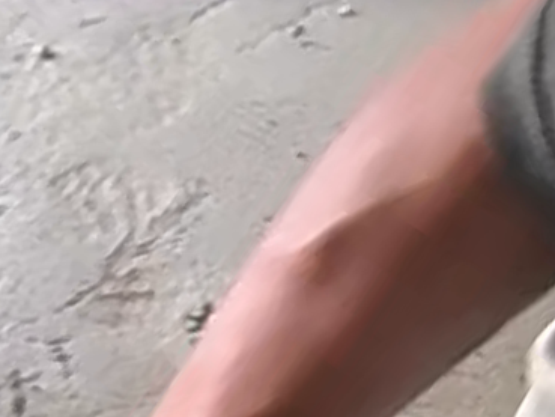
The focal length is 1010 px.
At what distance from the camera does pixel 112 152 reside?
32.19 inches

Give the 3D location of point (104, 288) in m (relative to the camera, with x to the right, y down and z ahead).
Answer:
(-0.125, 0.057, 0.737)

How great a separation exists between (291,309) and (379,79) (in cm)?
58.8

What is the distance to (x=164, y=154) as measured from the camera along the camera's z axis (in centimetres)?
81.3

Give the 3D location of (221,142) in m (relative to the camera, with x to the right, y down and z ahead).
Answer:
(-0.045, -0.054, 0.822)

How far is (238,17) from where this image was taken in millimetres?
911

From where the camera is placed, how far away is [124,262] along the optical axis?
29.54 inches

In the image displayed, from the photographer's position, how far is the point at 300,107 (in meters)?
0.841

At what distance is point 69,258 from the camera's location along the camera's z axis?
753mm

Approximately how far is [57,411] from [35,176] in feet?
0.688

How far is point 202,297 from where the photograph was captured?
0.731 m

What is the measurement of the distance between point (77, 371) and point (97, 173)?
0.578 feet

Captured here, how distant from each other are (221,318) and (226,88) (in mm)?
557

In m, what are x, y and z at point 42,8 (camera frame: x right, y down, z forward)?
(-0.217, -0.185, 0.925)

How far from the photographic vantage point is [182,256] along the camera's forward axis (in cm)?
75.3

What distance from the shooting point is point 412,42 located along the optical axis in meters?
0.895

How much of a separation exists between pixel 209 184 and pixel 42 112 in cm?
16.6

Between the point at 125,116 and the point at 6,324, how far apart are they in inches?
8.28
